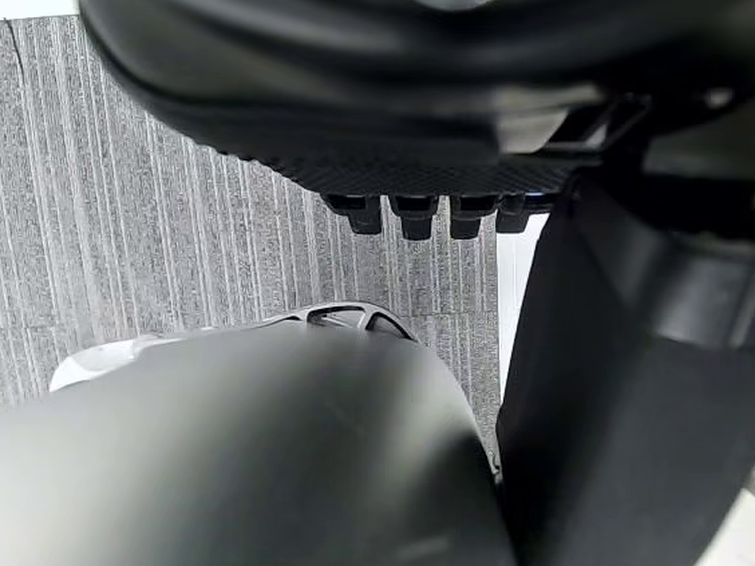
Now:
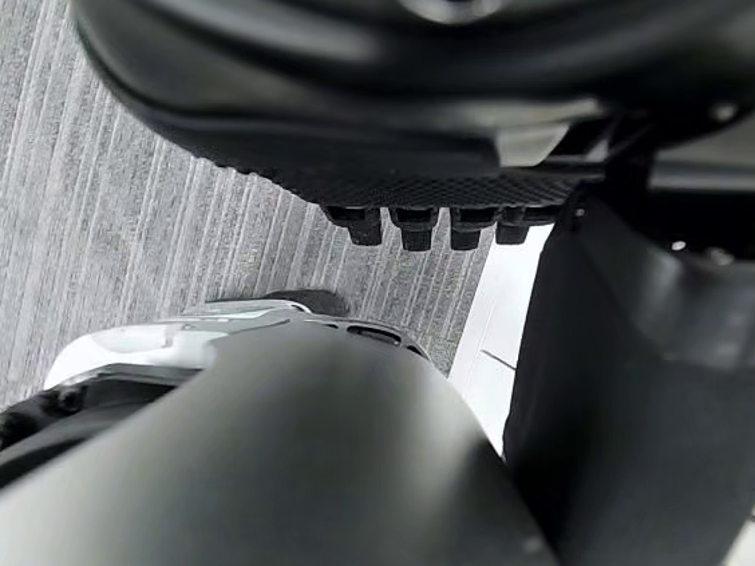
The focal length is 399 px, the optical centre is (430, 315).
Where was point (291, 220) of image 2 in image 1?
[295, 251]
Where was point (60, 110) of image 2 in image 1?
[76, 231]
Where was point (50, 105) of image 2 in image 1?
[66, 230]
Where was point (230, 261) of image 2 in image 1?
[258, 309]
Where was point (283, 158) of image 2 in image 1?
on the gripper
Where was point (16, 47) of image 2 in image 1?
[21, 192]
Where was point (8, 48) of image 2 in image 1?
[16, 196]
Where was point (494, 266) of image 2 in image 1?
hidden
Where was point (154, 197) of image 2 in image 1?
[175, 276]
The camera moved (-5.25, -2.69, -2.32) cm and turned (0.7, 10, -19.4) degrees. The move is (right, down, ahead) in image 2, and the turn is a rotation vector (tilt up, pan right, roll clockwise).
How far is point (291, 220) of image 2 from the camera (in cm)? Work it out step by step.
Same point in image 1: (295, 251)
Lens distortion: small
Without the rotation = (295, 251) rotated by (-0.7, -10, 19.4) degrees = (245, 195)
Parallax in x = 245 − 291 = -46 px
Pixels from centre = 245 − 430 = -185 px
Depth = (focal length × move right − pixels from centre × move ahead) / parallax = (399 × (-5.25) − (-185) × (-2.32)) / (-46) = (-2094.75 − 429.2) / (-46) = -2523.95 / (-46) = 54.9 cm
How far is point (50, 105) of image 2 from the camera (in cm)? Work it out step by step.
Same point in image 1: (66, 230)
Lens distortion: too large to triangulate
Depth by eye ≈ 48.0 cm
